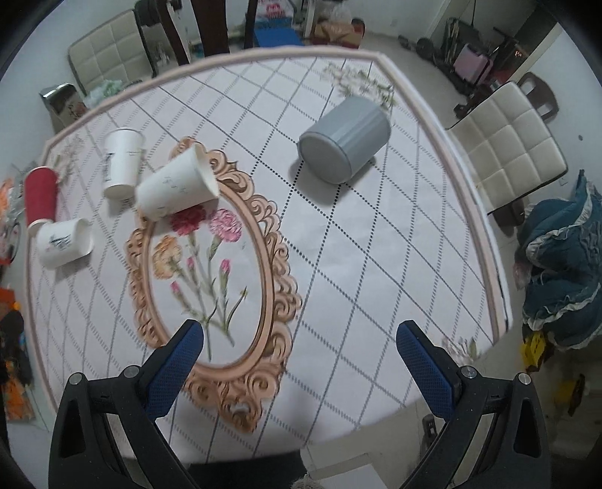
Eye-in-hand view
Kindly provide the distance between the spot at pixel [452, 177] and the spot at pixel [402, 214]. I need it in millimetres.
153 mm or so.
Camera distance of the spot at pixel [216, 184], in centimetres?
About 27.6 cm.
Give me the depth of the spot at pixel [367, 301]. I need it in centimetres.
I'd estimate 27.2 cm.
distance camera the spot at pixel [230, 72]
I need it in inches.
The camera is 13.0 in from the spot at pixel [230, 72].
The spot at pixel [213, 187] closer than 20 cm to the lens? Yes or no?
No.
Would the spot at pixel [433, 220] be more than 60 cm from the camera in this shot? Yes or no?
No.
